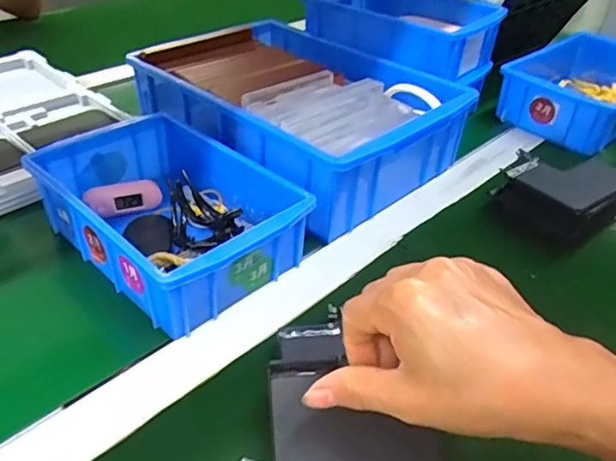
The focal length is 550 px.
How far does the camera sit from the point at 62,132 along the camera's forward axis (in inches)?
21.87

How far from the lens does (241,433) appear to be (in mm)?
309

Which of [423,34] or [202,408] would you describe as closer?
[202,408]

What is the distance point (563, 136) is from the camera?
0.606 meters

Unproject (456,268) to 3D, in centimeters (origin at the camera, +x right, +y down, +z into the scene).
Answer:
(6.9, 1.8, 25.5)

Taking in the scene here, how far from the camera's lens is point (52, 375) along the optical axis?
456 mm

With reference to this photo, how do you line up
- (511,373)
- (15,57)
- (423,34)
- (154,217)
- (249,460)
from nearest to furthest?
(511,373) < (249,460) < (154,217) < (423,34) < (15,57)

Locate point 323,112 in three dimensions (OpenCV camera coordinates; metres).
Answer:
(0.013, -0.100, 0.467)

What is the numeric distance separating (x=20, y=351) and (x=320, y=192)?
277 millimetres

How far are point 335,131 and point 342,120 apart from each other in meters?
0.012

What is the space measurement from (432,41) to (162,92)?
0.861 ft

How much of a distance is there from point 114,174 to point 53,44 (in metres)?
0.451

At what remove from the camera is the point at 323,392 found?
271 millimetres

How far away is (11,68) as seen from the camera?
0.645 metres

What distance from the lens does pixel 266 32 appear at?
2.116ft

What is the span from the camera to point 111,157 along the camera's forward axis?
47.1 cm

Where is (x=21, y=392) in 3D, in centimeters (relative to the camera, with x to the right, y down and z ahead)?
(-23.1, 13.1, 44.4)

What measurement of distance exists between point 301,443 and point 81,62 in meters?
0.710

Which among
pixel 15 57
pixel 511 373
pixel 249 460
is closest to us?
pixel 511 373

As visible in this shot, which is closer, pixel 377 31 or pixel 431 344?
pixel 431 344

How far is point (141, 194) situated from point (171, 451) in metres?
0.230

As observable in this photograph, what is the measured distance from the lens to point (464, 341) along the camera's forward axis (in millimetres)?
230

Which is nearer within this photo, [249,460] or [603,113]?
[249,460]
